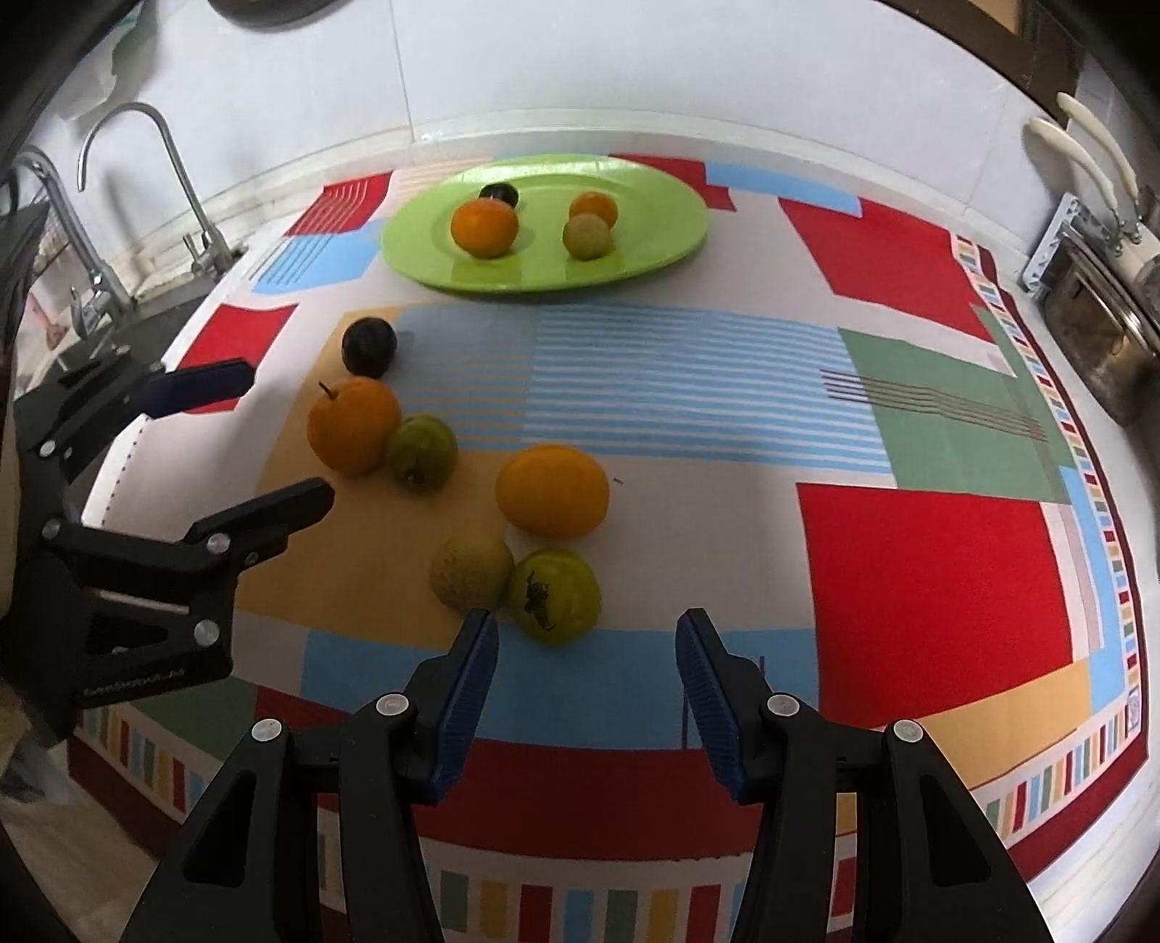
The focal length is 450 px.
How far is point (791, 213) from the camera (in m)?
0.29
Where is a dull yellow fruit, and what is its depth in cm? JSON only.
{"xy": [472, 571], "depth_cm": 12.9}
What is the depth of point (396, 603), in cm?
14.5
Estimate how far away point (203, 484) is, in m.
0.17
